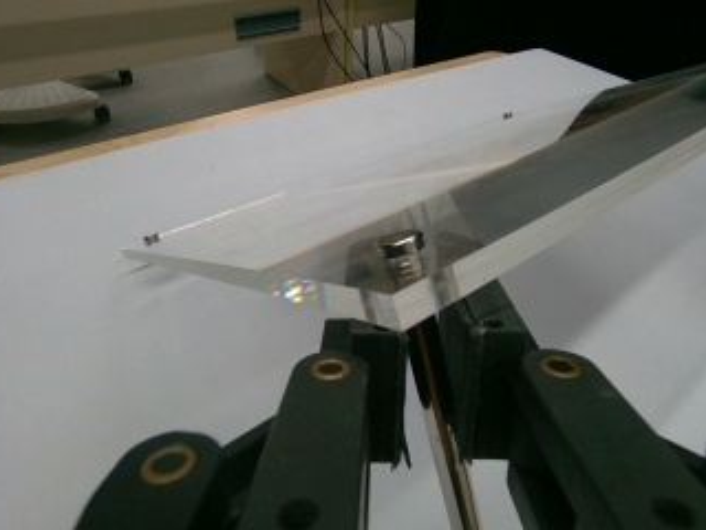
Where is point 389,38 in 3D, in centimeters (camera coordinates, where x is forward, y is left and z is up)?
(178.9, -13.8, 84.9)

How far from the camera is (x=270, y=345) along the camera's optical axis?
0.776 ft

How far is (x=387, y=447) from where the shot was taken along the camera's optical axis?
79mm

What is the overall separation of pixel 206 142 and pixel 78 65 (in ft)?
3.546

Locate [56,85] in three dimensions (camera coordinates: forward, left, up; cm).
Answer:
(160.9, 98.2, 59.6)

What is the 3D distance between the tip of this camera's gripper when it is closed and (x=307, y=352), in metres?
0.131

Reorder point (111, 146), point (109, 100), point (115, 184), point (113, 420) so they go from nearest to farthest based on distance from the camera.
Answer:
point (113, 420), point (115, 184), point (111, 146), point (109, 100)

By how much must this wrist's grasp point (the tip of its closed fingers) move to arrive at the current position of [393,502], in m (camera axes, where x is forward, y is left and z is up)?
(0.068, -0.002, -0.083)

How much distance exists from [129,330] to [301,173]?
16.8 cm

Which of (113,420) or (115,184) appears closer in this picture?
(113,420)

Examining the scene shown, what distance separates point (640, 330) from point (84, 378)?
0.277 meters

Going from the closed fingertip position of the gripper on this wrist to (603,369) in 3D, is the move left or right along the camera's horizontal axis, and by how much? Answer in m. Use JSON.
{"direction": "right", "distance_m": 0.109}

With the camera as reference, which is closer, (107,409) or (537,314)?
(107,409)

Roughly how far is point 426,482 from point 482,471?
0.023 metres

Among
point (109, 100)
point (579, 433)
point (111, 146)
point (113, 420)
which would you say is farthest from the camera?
point (109, 100)

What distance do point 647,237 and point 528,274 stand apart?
99mm

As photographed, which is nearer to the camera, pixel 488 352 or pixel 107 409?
pixel 488 352

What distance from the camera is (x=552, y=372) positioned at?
0.069 m

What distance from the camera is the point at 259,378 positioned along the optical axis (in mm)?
222

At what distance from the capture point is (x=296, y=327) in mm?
245

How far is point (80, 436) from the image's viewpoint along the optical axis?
19.9 cm

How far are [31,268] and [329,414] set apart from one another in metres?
0.275

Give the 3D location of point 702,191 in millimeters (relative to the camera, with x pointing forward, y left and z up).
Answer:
(355, -268, 57)

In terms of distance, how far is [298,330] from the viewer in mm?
244

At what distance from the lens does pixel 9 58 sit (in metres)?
1.119

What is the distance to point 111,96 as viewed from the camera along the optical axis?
1.802 metres

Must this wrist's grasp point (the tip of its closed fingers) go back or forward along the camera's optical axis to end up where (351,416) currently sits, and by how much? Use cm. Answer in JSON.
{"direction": "back", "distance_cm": 5.1}
